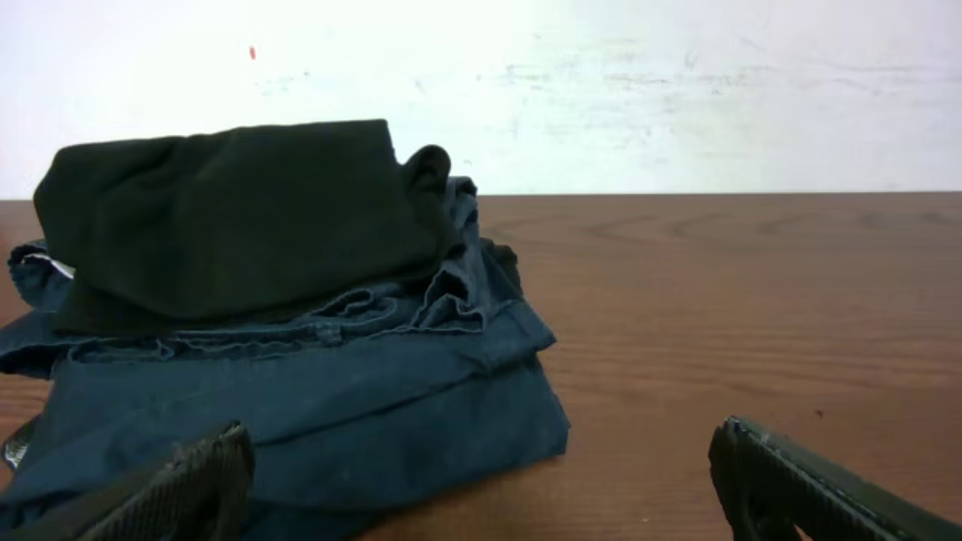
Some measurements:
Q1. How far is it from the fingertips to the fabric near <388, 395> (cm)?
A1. 14.2 cm

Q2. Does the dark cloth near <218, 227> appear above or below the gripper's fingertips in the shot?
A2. above

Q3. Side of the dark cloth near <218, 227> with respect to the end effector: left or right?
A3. left

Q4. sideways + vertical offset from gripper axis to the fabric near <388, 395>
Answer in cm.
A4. left 4.4 cm; down 8.1 cm

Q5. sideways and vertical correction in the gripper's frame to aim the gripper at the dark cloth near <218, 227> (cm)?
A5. left 14.2 cm; down 2.1 cm

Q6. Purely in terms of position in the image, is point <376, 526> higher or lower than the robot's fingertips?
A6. lower

